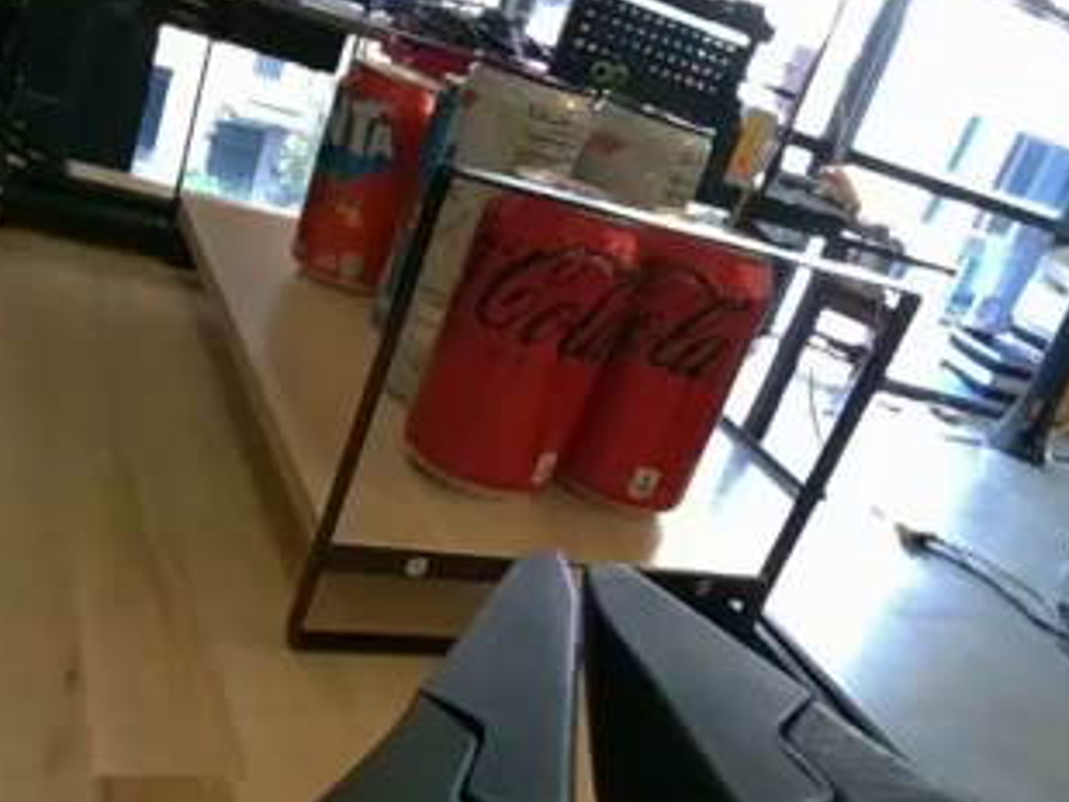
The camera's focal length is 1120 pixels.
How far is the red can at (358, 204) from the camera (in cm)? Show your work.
Physical size ≈ 12.1 cm
Endpoints: (336, 280), (399, 68)
Size in the image = √((399 - 336)² + (280 - 68)²) = 221 px
Depth = focal length · physical size / size in the image = 1120 · 12.1 / 221 = 61.3 cm
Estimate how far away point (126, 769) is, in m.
0.320
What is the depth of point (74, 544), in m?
0.409
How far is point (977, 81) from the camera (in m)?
4.245
